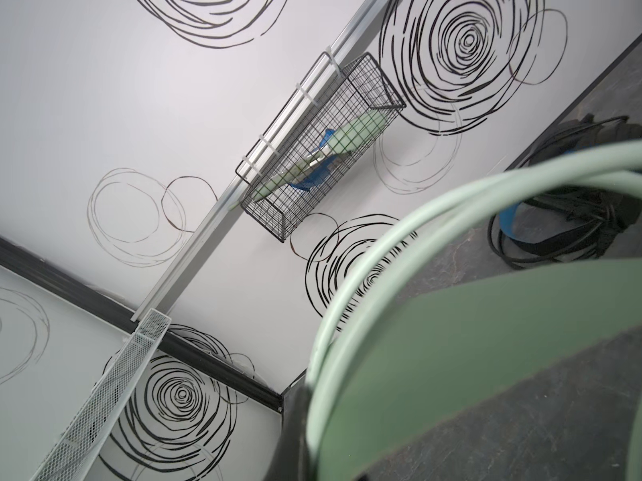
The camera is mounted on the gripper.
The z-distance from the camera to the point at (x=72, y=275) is 59.5 centimeters.
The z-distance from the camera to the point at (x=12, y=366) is 43.7 centimeters.
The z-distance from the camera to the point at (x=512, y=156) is 61.2 centimeters.
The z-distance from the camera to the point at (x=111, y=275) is 60.9 centimeters.
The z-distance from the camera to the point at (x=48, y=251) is 56.9 centimeters.
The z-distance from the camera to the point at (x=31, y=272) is 54.6 centimeters.
